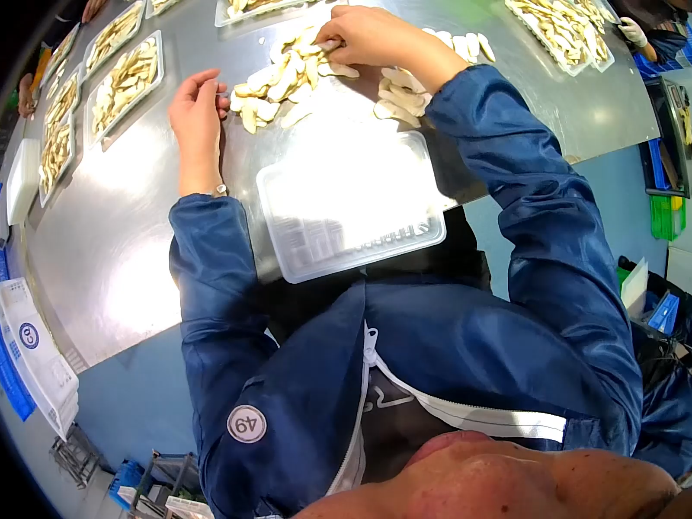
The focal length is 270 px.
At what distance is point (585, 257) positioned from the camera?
15.2cm

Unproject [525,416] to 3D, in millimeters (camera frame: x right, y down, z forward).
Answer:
(92, 85, 99)

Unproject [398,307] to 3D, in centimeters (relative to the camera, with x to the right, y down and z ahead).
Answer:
(4.3, 4.0, 21.6)

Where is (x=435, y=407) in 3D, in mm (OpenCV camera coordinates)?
(49, 85, 128)

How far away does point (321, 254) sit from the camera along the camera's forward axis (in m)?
0.34

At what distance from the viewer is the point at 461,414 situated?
0.12 metres

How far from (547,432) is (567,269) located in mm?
139

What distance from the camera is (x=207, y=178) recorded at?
272 mm

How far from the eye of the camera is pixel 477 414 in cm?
11.1

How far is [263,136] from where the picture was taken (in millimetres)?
314

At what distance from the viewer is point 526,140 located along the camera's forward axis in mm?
185

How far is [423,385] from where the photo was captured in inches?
6.19

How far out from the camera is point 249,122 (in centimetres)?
30.0
